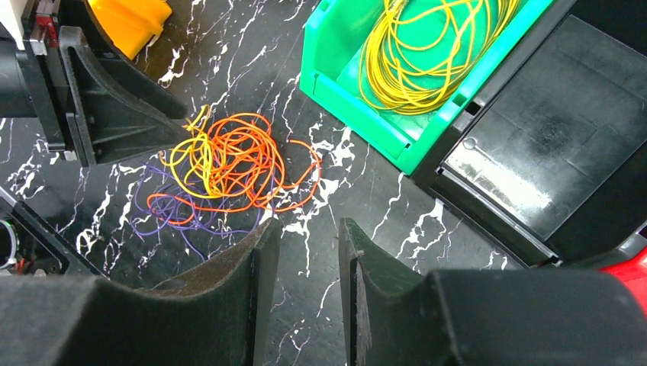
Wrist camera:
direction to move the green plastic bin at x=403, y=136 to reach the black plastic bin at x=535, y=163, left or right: right
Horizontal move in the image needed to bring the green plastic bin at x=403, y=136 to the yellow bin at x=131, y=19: left.
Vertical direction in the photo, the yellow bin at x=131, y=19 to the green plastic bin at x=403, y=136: down.
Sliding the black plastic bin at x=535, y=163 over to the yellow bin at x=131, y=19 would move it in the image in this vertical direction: up.
